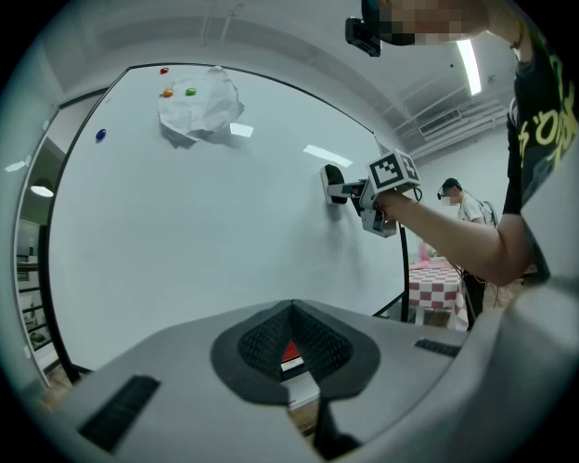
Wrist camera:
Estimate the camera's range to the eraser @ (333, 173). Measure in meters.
0.358 meters
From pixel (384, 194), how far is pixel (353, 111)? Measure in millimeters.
2131 millimeters
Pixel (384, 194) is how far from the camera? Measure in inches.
9.5 inches
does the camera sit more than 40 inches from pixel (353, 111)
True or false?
true
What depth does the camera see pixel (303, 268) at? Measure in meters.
0.298 meters
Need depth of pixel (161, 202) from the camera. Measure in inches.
7.4 inches
